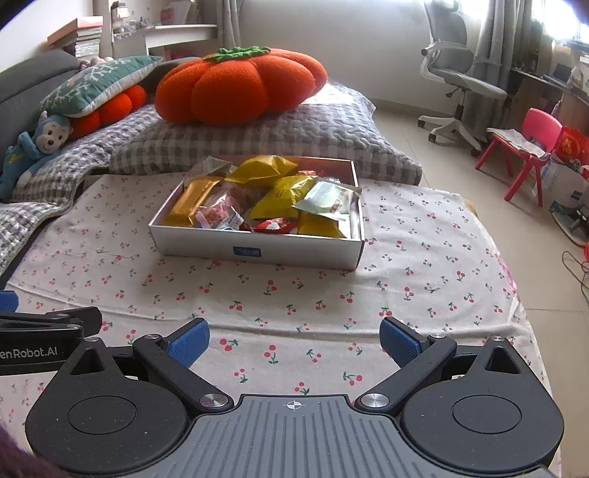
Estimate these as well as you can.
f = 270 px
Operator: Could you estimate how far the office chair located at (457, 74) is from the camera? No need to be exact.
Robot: Roughly 119 cm from the viewpoint.
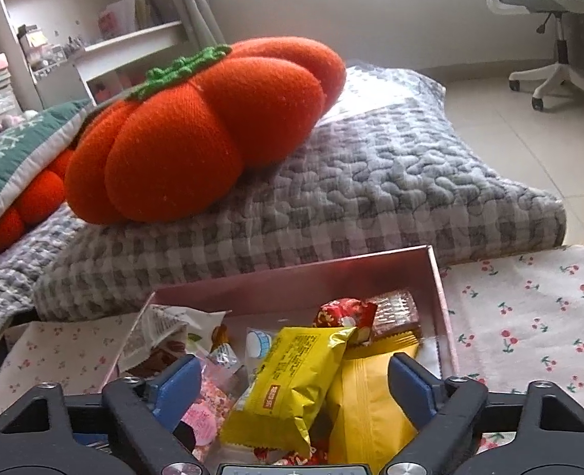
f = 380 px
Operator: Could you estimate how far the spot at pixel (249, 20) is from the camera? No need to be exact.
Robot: Roughly 188 cm from the viewpoint.
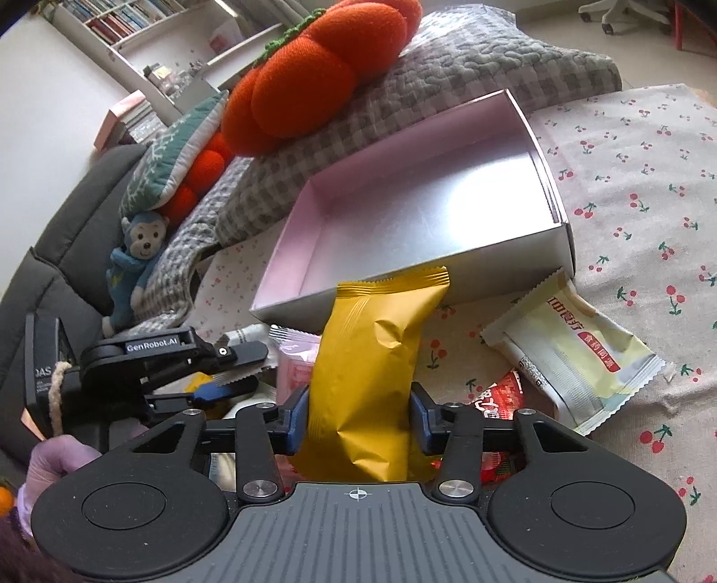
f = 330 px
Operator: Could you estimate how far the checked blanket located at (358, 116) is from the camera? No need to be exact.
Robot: Roughly 37 cm from the viewpoint.
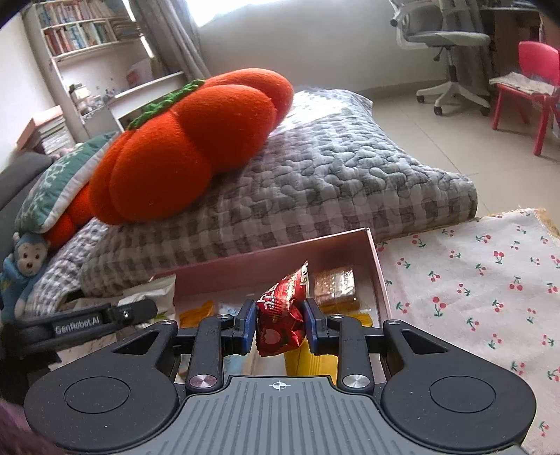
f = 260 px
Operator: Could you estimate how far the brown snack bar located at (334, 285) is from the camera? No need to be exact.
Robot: Roughly 21 cm from the viewpoint.
